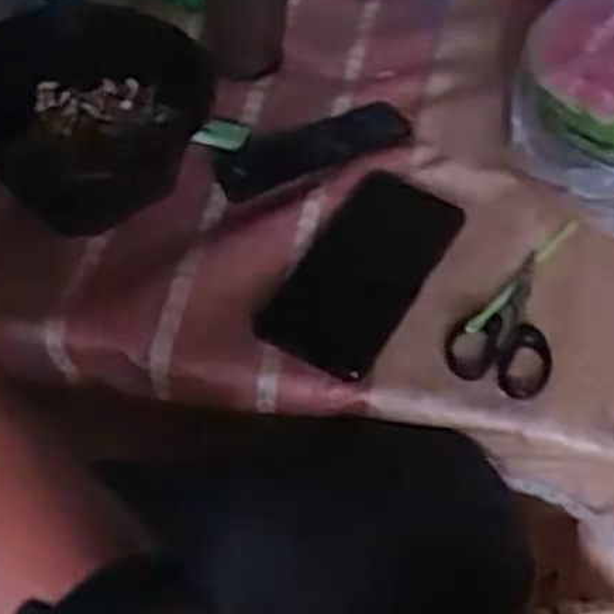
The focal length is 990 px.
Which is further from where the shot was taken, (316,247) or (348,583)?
(316,247)

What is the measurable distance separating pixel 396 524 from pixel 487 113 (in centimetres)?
32.7

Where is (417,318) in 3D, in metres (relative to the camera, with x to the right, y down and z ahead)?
(0.070, 0.007, 0.621)

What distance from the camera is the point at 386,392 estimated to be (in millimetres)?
594

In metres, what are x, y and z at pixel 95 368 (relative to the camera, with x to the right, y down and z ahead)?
(-0.134, 0.038, 0.641)

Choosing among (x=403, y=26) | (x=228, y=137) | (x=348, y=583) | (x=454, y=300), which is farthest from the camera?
(x=403, y=26)

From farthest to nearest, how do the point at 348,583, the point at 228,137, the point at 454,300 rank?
the point at 228,137
the point at 454,300
the point at 348,583

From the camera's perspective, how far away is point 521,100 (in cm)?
65.1

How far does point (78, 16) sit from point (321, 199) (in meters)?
0.215

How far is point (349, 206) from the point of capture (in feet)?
2.233

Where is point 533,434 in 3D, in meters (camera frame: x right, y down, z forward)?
(0.136, 0.076, 0.595)

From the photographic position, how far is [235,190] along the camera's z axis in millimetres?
687

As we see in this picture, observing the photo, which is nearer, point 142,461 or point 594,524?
point 142,461

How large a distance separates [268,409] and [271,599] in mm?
113

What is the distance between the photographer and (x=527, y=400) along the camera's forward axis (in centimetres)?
59.7

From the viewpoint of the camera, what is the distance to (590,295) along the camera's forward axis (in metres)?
0.650

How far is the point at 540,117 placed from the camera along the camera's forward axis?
25.31 inches

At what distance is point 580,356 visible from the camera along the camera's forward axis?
0.637m

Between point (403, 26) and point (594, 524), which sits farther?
point (403, 26)

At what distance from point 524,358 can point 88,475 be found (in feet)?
0.881

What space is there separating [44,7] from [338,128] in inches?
8.91

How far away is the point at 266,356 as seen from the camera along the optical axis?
605 mm

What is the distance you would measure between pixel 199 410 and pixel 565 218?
11.08 inches
